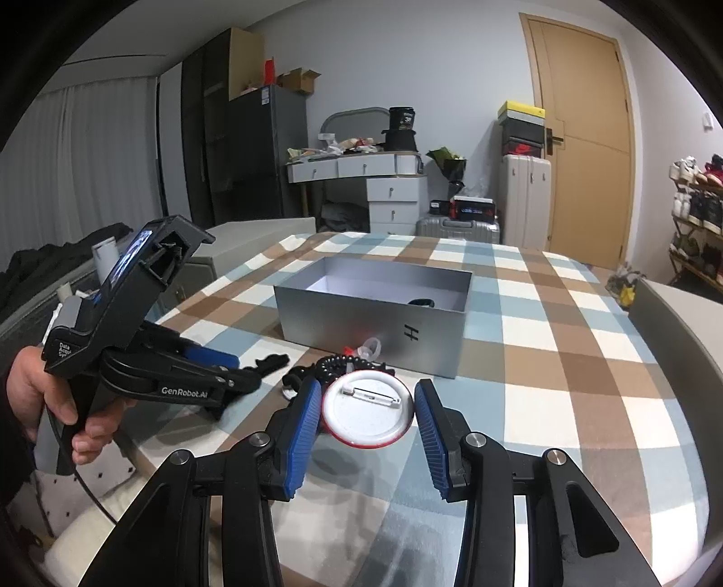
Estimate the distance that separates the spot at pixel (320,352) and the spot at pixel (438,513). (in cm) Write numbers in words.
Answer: nineteen centimetres
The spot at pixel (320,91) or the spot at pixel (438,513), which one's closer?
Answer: the spot at pixel (438,513)
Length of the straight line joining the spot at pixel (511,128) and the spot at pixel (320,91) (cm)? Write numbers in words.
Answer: one hundred sixty centimetres
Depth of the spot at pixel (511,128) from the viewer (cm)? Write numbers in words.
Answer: one hundred twenty-five centimetres
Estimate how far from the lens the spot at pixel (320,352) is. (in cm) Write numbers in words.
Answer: twenty-eight centimetres
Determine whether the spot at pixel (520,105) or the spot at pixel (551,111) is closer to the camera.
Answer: the spot at pixel (520,105)
